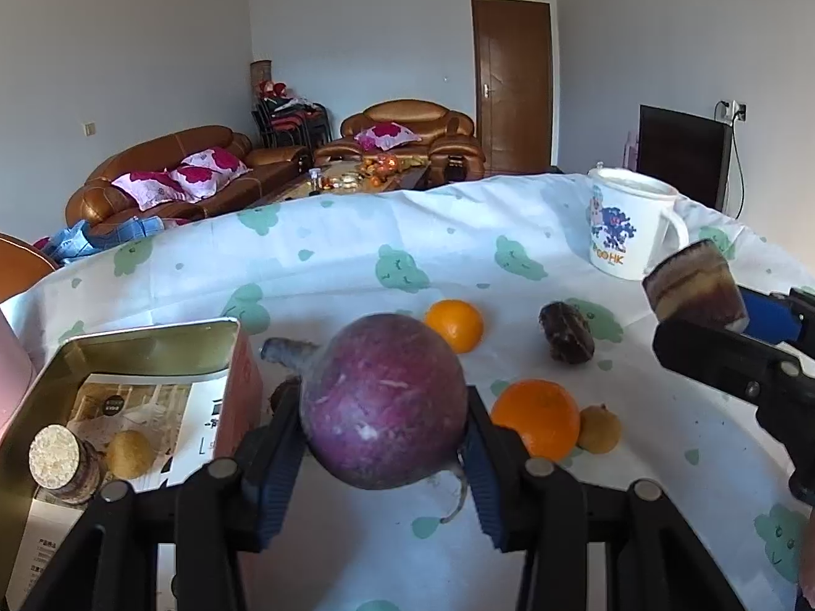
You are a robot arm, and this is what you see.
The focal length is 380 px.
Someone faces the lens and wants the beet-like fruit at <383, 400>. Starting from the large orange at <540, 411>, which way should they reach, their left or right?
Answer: Right.
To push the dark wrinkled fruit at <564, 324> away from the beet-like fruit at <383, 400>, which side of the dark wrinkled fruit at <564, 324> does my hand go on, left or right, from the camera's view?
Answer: Left.
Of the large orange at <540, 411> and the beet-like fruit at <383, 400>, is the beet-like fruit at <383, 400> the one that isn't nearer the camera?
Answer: No.
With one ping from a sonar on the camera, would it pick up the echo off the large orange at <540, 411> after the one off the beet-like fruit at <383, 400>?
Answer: Yes.
